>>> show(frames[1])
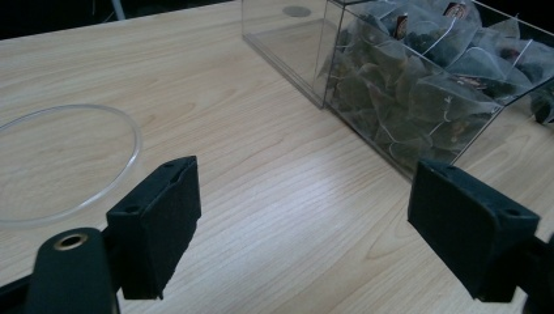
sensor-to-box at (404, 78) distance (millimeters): 217
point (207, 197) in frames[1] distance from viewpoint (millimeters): 226
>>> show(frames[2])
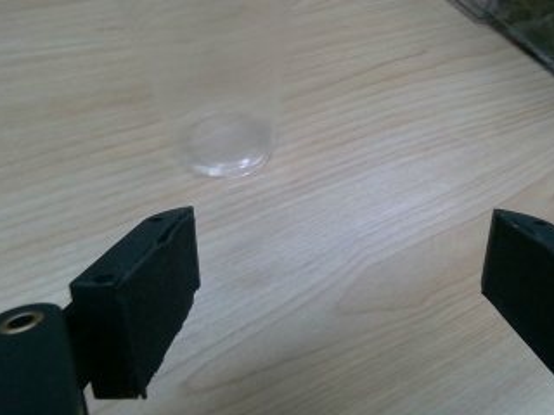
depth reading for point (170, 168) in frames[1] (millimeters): 87
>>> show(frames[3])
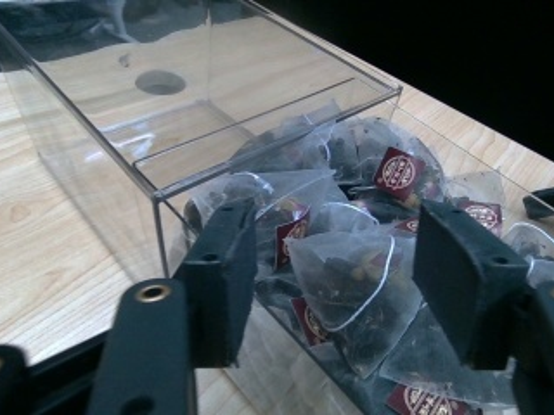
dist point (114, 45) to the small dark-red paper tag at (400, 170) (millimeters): 222
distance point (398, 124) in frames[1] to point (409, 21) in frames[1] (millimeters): 81
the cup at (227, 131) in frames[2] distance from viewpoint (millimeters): 158
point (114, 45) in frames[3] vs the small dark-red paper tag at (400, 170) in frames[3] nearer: small dark-red paper tag at (400, 170) in frames[3]
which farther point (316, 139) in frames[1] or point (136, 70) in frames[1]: point (136, 70) in frames[1]
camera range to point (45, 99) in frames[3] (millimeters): 188
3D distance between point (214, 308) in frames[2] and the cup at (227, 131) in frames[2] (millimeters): 71
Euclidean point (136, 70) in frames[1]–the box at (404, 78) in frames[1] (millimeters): 294
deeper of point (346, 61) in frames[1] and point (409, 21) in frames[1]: point (346, 61) in frames[1]
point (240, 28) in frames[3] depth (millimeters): 290
